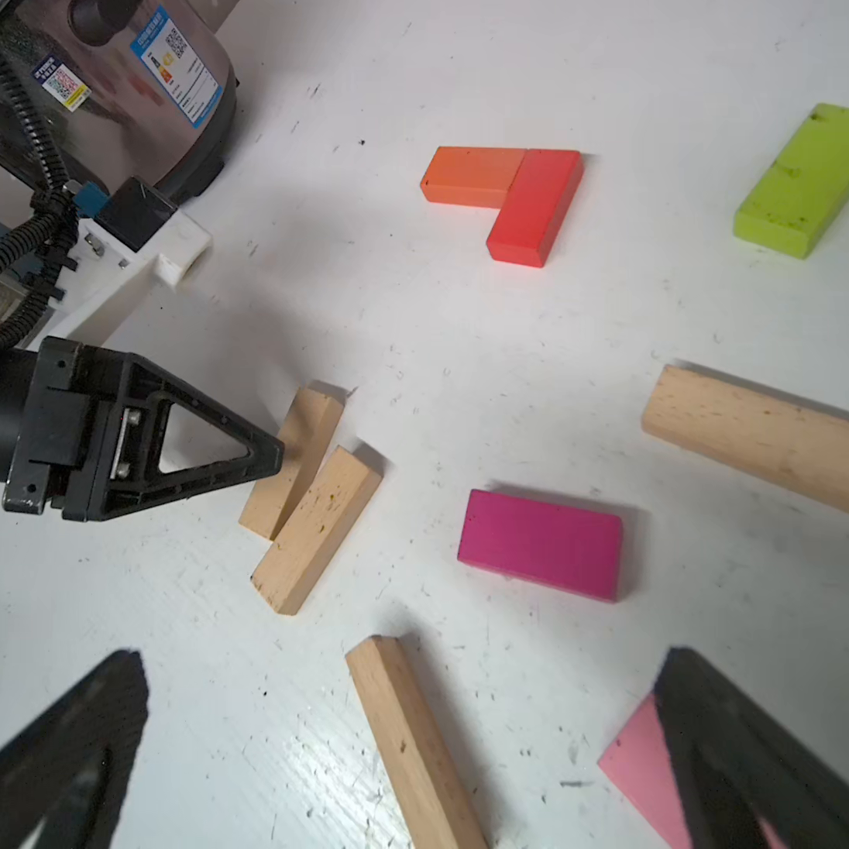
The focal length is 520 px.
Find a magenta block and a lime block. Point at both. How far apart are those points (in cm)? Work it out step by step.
Magenta block: at (539, 542), depth ≈ 20.4 cm
Lime block: at (812, 177), depth ≈ 21.5 cm
Gap in the image plane ≈ 17.9 cm
Depth gap = 21.5 − 20.4 = 1.1 cm
Total distance = √(gap in the image plane² + depth gap²) = √(17.9² + 1.1²) = 17.9 cm
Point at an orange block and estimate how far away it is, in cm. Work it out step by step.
Location: (472, 174)
Edge pixels: (469, 206), (476, 147)
Size in pixels = √((476 − 469)² + (206 − 147)²) = 59 px
Physical size ≈ 3.3 cm
Depth = focal length × physical size / size in pixels = 520 × 3.3 / 59 = 29.1 cm
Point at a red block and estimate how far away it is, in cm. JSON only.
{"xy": [537, 204], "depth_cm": 27.1}
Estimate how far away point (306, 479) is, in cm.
27.8
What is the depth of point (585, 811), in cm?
17.7
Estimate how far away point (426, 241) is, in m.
0.316
